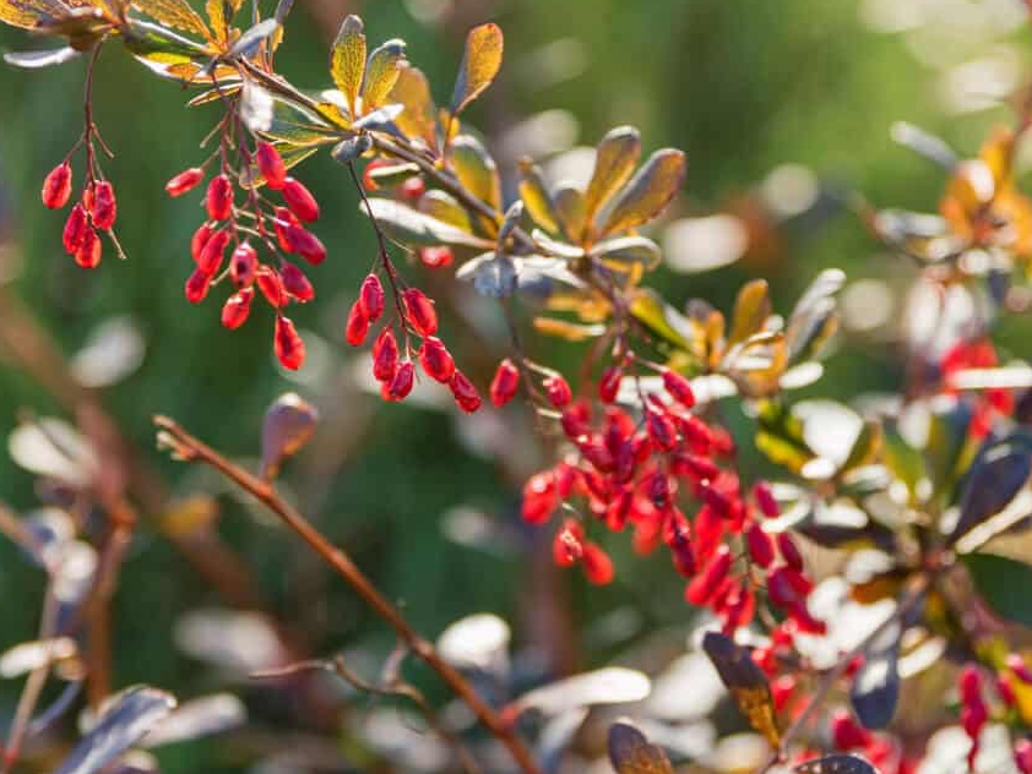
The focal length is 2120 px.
Question: Point x=960, y=347 and the green leaf at pixel x=1014, y=590: which of them is farther from the lens?
Answer: Point x=960, y=347.

Question: Between the backlit leaf at pixel x=743, y=683 and the leaf at pixel x=114, y=732, how far is it? Round it.
Answer: ~5 in.

Question: am i right that point x=96, y=25 is further from camera than point x=698, y=343
Answer yes or no.
Answer: No.

Question: the depth at the backlit leaf at pixel x=743, y=683? Round it.
Answer: ~15 in.

Question: What is the depth value of the leaf at pixel x=114, y=732? Round it.
Answer: ~16 in.

